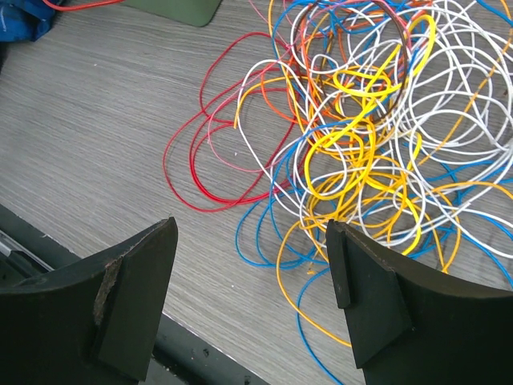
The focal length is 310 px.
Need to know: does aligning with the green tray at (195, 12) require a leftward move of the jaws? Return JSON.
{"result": true}
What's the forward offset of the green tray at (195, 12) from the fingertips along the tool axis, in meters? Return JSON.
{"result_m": 0.293}
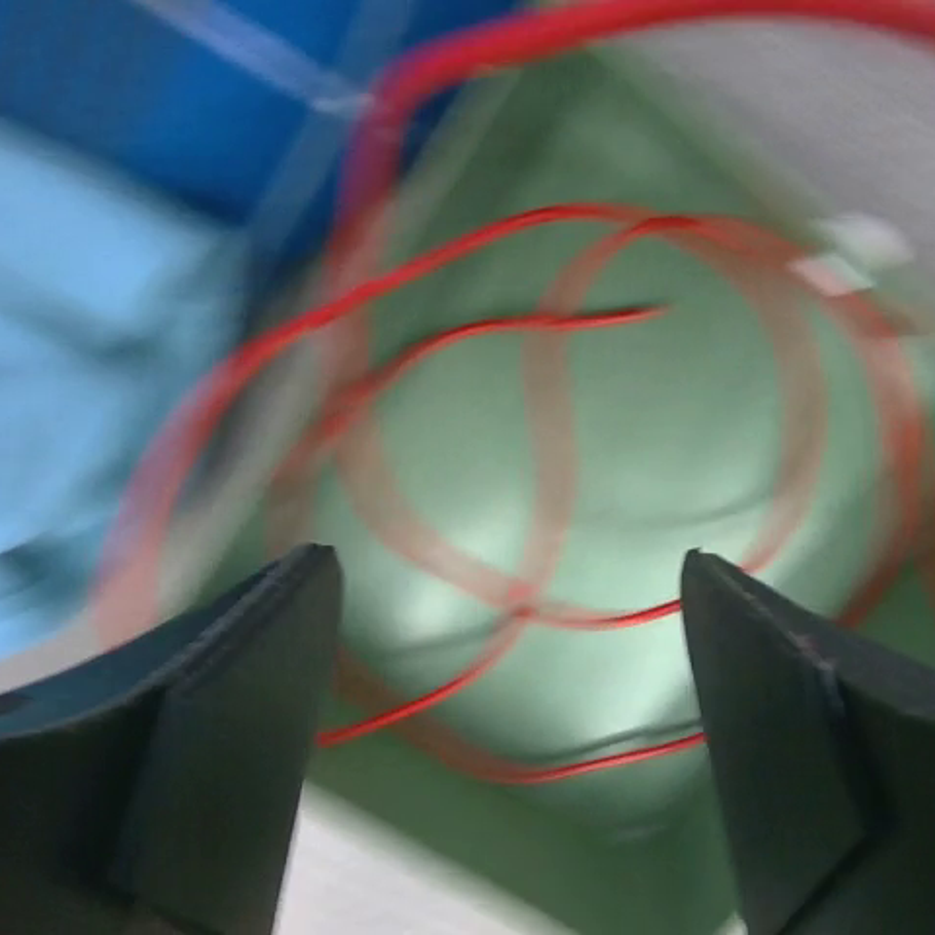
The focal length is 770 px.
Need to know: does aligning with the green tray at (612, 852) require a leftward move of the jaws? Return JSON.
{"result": false}
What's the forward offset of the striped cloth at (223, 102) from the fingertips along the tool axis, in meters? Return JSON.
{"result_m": 0.084}
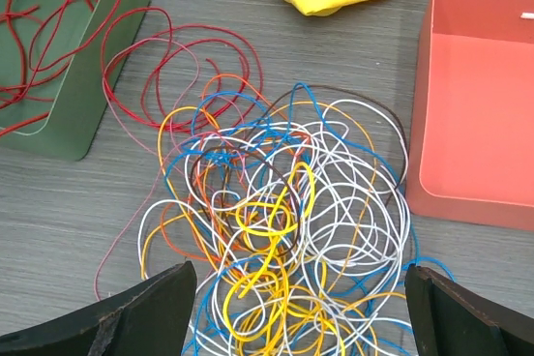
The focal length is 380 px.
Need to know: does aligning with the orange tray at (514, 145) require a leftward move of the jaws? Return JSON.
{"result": false}
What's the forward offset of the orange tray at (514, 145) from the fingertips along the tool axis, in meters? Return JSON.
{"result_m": 0.201}
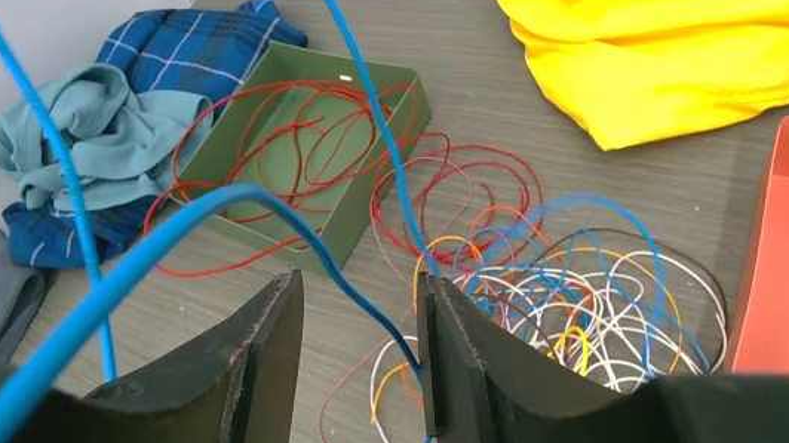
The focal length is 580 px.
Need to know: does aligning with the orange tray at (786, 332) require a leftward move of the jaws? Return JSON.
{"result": false}
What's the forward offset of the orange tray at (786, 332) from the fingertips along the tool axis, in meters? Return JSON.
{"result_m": 0.108}
